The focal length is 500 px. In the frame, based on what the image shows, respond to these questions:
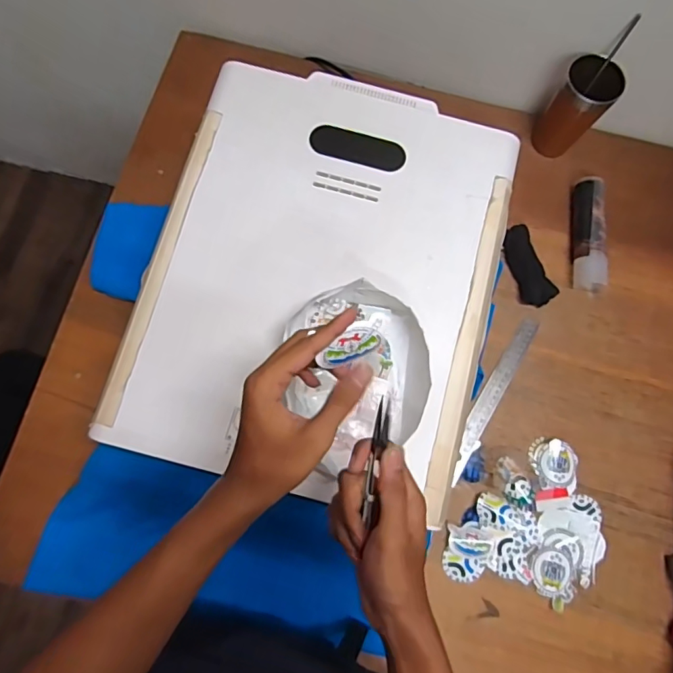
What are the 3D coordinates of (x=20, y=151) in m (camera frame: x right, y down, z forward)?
(-1.065, -0.623, 1.667)

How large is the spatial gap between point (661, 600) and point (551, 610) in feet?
0.520

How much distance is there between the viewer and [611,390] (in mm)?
743

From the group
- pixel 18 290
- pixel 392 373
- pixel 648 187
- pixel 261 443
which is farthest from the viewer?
pixel 18 290

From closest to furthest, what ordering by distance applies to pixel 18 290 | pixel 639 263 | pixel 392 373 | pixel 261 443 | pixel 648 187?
pixel 261 443 → pixel 392 373 → pixel 639 263 → pixel 648 187 → pixel 18 290

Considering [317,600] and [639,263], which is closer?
[317,600]

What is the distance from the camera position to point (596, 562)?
68.8cm

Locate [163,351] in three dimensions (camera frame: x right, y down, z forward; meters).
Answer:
(-0.198, 0.018, 0.567)

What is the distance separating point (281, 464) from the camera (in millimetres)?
359

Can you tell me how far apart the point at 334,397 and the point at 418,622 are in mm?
173

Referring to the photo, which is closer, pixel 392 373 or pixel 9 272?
pixel 392 373

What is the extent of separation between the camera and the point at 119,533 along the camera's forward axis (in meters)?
0.634

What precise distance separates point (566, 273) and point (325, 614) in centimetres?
61.3

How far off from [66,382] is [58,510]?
0.172 meters

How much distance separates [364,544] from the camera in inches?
14.53

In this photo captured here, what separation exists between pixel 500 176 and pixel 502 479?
0.406 metres

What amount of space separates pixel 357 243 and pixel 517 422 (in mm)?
361

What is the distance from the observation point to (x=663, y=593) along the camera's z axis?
68.4 cm

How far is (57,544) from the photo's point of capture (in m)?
0.626

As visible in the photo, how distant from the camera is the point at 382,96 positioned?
648mm

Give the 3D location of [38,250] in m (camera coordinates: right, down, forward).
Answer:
(-0.971, -0.281, 1.613)

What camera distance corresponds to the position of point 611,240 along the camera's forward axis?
2.754ft

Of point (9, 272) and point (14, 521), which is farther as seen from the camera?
point (9, 272)
